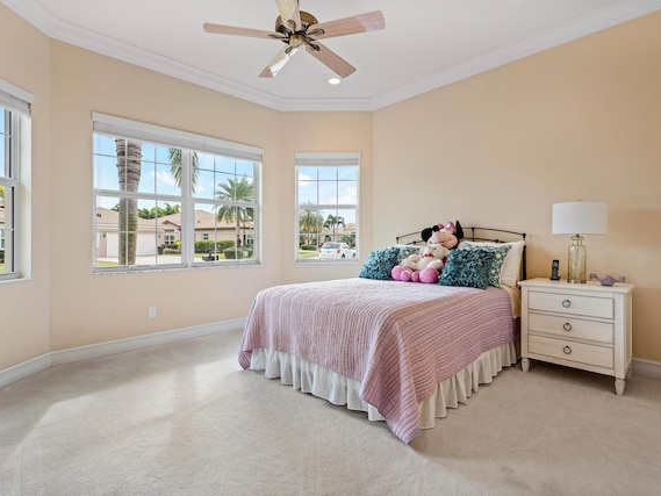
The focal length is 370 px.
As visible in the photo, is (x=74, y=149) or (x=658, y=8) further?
(x=74, y=149)

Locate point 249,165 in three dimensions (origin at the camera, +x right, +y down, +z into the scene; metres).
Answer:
(-1.00, -1.02, 4.58)

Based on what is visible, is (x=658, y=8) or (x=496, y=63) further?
(x=496, y=63)

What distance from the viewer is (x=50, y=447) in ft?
6.21

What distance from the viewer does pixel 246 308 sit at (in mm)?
4482

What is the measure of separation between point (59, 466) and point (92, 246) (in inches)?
82.1

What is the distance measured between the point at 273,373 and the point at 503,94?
3.28 metres

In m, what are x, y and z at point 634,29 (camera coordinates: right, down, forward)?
(2.32, -1.67, 2.76)

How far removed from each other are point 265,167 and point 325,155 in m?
0.78

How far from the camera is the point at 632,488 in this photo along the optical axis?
60.3 inches

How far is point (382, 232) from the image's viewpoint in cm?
462

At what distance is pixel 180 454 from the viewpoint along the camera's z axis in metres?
1.82

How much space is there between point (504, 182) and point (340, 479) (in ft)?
9.82

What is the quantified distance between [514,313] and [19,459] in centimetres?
323

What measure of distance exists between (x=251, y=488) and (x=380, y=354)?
0.87 m

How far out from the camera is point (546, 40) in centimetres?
318

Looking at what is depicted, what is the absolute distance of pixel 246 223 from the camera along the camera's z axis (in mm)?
4581

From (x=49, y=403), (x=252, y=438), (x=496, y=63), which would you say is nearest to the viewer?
(x=252, y=438)

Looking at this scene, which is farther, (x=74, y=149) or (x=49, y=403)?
(x=74, y=149)

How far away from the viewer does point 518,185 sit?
3.42 m

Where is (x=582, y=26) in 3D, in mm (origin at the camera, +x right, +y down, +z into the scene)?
(2065, -1816, 2972)

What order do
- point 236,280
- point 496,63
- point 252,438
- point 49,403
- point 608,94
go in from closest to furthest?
point 252,438 < point 49,403 < point 608,94 < point 496,63 < point 236,280

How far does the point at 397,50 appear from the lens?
3461mm
